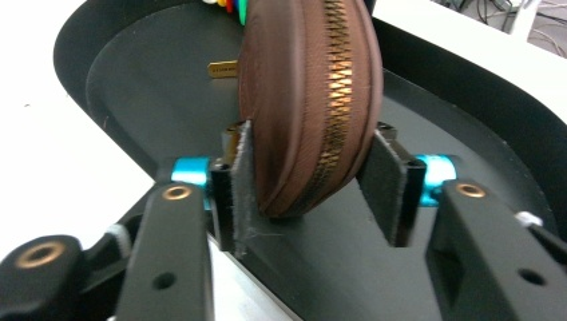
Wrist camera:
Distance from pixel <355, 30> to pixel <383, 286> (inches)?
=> 4.0 inches
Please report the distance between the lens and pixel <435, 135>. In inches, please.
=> 6.6 inches
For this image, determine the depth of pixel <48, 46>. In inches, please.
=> 8.0 inches
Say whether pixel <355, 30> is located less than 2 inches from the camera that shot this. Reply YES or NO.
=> NO
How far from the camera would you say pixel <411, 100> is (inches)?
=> 7.1 inches
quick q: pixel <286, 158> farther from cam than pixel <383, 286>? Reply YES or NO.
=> NO
